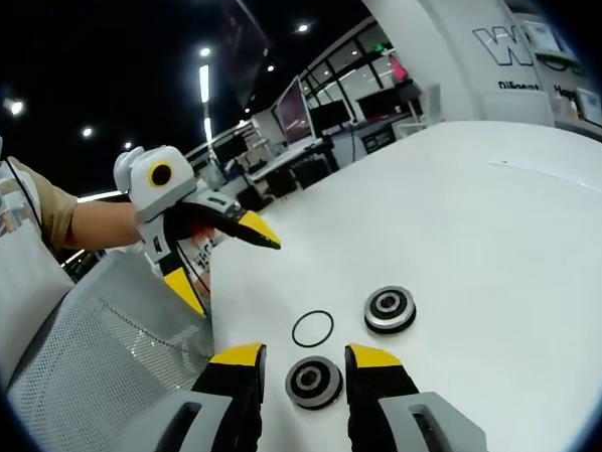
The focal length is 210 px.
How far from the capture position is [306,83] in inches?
134.42

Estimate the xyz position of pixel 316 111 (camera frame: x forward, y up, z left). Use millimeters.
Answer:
(2069, 1246, -162)

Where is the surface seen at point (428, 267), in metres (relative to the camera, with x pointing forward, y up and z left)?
(0.188, -0.041, -0.131)

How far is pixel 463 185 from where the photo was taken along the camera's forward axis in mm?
279

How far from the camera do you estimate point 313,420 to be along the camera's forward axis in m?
0.11

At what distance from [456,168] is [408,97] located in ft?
6.08

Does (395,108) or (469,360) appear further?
(395,108)

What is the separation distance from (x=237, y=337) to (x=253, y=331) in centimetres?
2.4

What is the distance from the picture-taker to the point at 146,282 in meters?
0.26

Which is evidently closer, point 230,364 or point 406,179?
point 230,364

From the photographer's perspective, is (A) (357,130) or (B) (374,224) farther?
(A) (357,130)

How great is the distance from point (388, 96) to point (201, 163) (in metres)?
3.51

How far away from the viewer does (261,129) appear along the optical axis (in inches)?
157.78

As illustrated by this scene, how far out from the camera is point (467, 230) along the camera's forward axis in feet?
0.65

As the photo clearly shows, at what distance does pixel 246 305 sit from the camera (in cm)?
27.2

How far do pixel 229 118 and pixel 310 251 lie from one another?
437.0 centimetres

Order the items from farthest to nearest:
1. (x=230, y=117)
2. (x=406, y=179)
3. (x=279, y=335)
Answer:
(x=230, y=117)
(x=406, y=179)
(x=279, y=335)

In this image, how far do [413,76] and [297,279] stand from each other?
222.3cm

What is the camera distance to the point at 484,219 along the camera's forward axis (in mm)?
195

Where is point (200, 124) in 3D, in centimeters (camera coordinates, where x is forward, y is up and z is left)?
(341.3, 195.9, 189.8)

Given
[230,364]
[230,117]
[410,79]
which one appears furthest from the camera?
[230,117]

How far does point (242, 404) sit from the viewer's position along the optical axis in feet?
0.18

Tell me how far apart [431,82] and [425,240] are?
6.727ft
